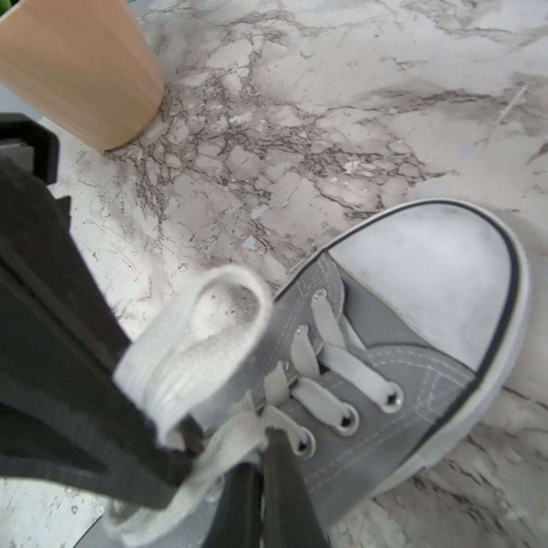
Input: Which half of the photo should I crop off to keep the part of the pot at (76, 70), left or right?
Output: Right.
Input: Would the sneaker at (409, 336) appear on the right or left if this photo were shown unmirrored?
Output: Right.
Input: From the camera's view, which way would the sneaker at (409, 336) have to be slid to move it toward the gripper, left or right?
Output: Left.
